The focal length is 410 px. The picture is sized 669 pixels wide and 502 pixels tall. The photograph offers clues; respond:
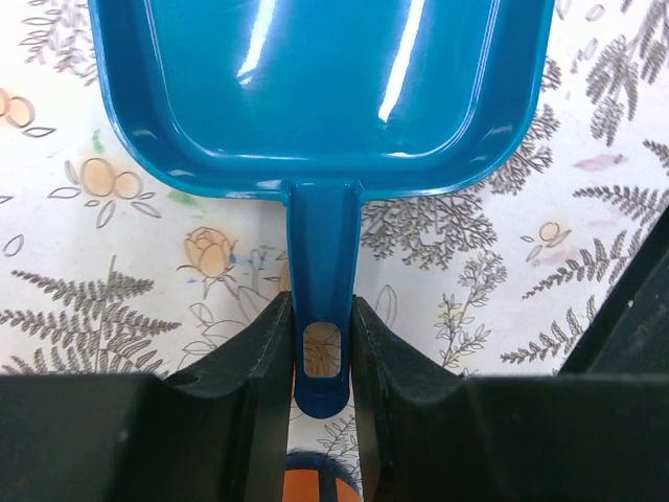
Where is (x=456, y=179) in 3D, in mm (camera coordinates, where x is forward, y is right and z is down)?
(118, 37, -22)

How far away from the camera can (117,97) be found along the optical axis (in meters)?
0.109

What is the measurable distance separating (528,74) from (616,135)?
5.5 centimetres

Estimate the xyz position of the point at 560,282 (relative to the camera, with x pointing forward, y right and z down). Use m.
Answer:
(0.160, 0.092, 0.011)

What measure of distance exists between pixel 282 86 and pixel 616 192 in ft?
0.411

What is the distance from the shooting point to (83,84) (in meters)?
0.126

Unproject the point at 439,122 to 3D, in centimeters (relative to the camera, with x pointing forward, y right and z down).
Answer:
(13.1, 3.6, -4.2)

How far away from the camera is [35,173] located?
135 millimetres

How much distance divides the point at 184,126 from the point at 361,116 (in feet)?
0.182

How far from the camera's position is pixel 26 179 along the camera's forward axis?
0.135 meters

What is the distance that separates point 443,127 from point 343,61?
3.8cm

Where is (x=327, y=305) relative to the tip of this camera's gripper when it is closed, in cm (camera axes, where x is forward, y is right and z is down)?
(-1.8, 0.2, -0.2)

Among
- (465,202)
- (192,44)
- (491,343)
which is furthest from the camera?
(491,343)

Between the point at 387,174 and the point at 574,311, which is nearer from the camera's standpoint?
the point at 387,174

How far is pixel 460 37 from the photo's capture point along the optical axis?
0.408 ft

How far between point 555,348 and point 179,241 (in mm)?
158

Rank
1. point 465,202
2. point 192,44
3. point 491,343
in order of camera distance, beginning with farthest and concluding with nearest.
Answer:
point 491,343 > point 465,202 > point 192,44

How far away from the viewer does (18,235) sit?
0.142m

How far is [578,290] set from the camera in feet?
0.532

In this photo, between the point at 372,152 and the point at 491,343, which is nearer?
the point at 372,152

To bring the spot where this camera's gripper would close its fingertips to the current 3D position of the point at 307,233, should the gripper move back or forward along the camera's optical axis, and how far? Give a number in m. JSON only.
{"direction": "back", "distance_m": 0.028}

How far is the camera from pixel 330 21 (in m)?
0.122

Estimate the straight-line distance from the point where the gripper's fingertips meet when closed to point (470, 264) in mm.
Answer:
58

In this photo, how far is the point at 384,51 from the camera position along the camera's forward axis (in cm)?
12.5

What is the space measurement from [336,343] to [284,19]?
115 mm

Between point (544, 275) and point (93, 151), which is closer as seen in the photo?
point (93, 151)

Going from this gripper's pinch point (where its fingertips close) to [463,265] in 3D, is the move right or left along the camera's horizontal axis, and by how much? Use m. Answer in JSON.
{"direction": "right", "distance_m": 0.053}
